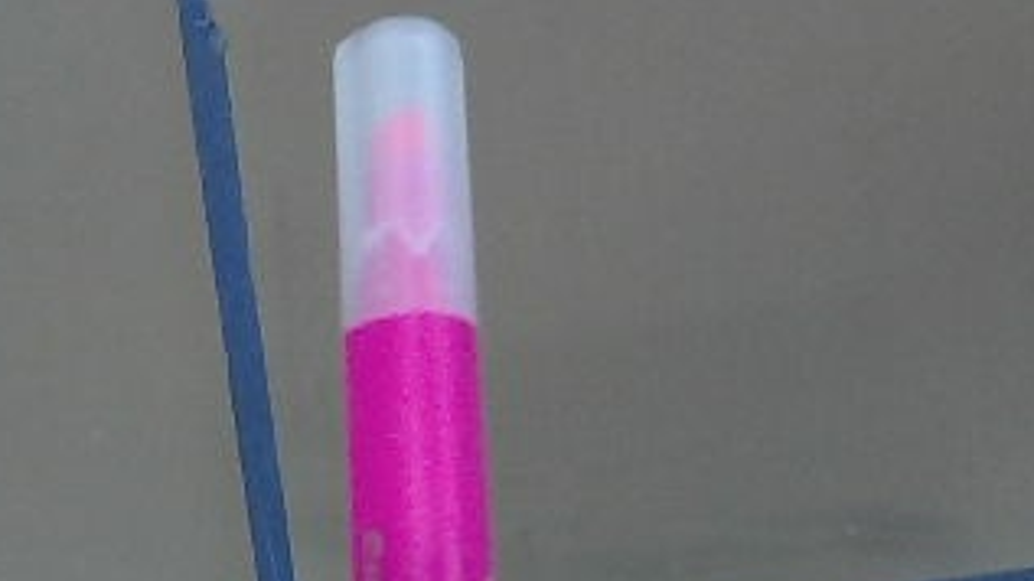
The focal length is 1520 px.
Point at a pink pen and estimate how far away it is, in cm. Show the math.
Pixel: (409, 301)
Opposite edges: (354, 557), (491, 547)
Apparent size = sqrt((491 - 354)^2 + (557 - 547)^2) = 137 px
True size ≈ 1.4 cm
Distance from the camera = focal length * true size / apparent size = 1520 * 1.4 / 137 = 15.5 cm
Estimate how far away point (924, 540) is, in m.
0.421
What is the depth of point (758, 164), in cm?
39.3
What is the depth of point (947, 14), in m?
0.388
